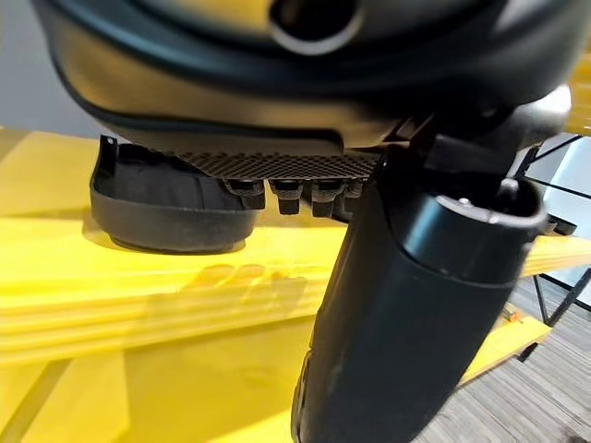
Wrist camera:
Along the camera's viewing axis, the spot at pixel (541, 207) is 5.3 centimeters out.
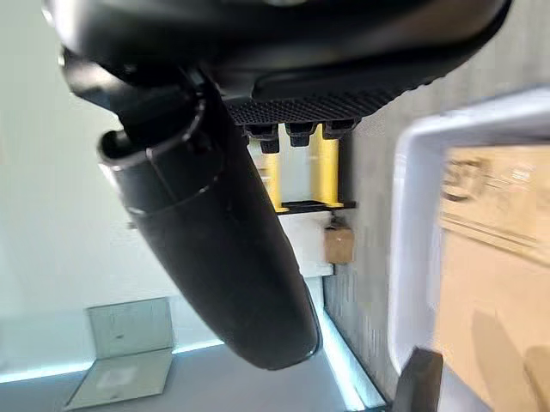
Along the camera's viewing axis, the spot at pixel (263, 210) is 6.6 centimeters out.
